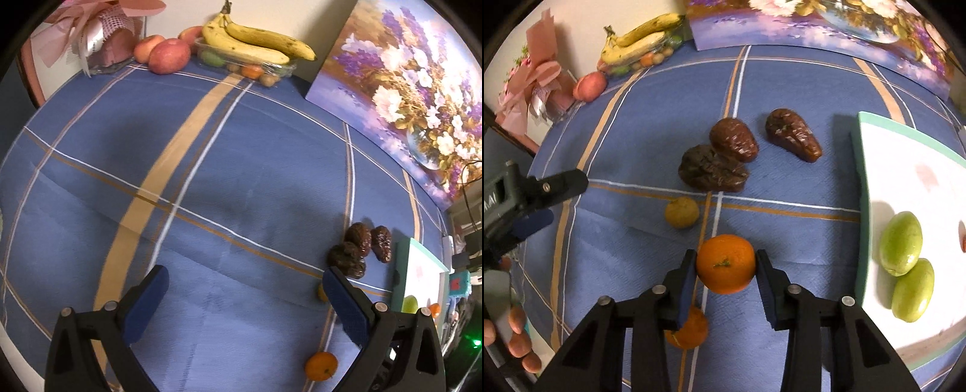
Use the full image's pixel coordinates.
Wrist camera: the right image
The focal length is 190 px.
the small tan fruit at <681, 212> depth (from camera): 0.140 m
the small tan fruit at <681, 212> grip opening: 0.029 m
